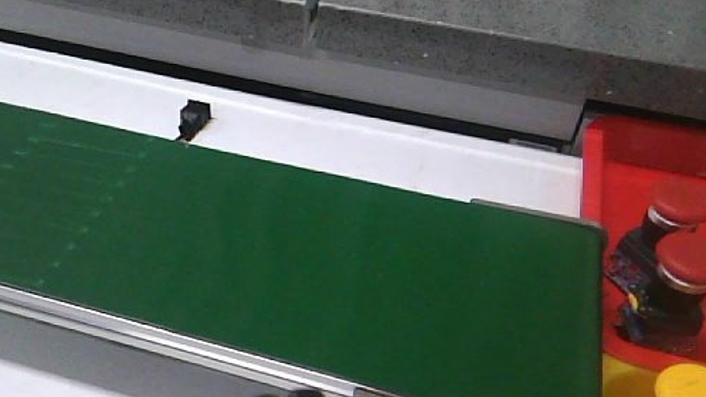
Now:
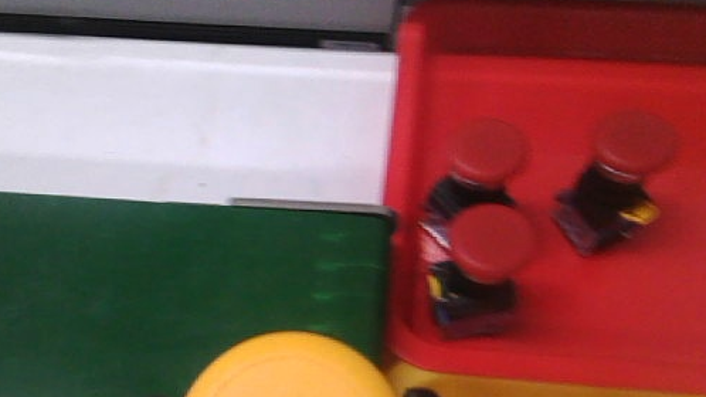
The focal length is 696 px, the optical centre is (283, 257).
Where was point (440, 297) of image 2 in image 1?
[637, 310]
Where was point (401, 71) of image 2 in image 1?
[585, 162]
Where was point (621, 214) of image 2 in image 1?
out of view
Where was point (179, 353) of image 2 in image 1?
[434, 290]
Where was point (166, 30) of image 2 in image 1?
[384, 112]
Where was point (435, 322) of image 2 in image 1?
[627, 339]
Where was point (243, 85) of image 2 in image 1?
[446, 157]
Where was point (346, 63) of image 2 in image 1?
[532, 156]
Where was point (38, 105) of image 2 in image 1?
[280, 145]
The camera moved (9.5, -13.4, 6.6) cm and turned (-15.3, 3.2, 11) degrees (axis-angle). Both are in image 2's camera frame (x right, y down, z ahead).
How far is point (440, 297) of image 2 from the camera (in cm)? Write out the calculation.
In image 1: (637, 310)
Lens distortion: small
With the camera's turn undone = (637, 310) rotated by (15.3, -3.2, -11) degrees = (584, 59)
Parallax in y = 59 - 297 = -238 px
Pixels from centre = 59 - 257 = -198 px
Depth = (focal length × move down - pixels from centre × move ahead) / parallax = (696 × (-13.4) - (-198) × 6.6) / (-238) = (-9326.4 - (-1306.8)) / (-238) = -8019.6 / (-238) = 33.7 cm
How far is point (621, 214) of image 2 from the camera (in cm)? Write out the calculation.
In image 1: out of view, so can't triangulate
Depth by eye ≈ 34.7 cm
